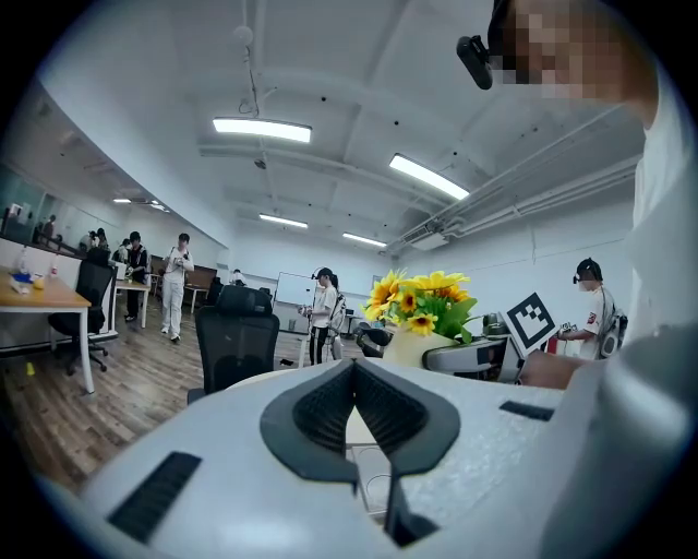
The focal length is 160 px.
**Is the point at (502,288) in excess of 560 centimetres from the lens? Write 1 for yes and 0 for no.**
0

**Is the point at (336,128) in excess of 400 centimetres from the lens? Write 1 for yes and 0 for no.**
0

**Is the point at (465,232) in excess of 700 centimetres from the lens? Write 1 for yes and 0 for no.**
0

**Is the point at (280,159) in excess of 500 centimetres from the lens? Write 1 for yes and 0 for no.**
0

**Is the point at (377,213) in excess of 300 centimetres from the lens? Write 1 for yes and 0 for no.**
1

**Is the point at (384,161) in excess of 600 centimetres from the lens? Write 1 for yes and 0 for no.**
0

**How far away does the point at (502,254) sit from the point where this was shot? In centimeters, please.**
251

